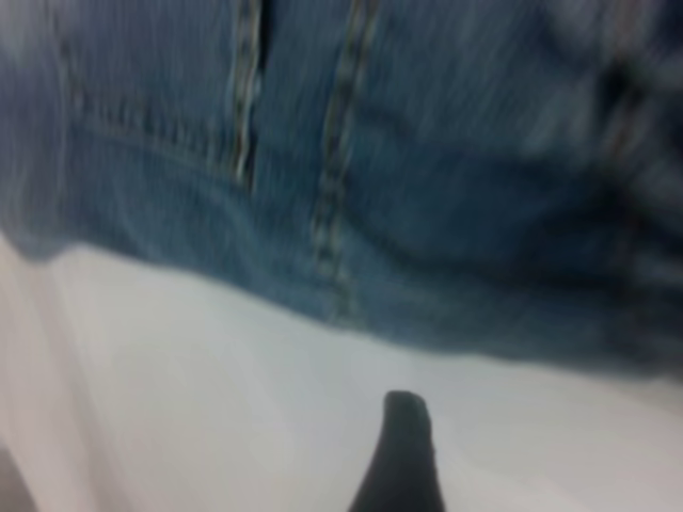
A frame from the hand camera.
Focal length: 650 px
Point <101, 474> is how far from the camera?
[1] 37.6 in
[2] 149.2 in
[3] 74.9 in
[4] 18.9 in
4
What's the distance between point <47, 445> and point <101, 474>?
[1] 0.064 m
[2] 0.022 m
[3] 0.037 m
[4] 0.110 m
4
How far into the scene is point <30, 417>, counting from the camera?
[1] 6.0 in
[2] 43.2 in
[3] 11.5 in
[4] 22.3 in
4
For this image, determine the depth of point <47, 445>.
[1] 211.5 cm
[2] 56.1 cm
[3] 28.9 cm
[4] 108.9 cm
2
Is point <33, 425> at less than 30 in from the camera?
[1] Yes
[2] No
1
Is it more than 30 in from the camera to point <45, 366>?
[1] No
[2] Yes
1
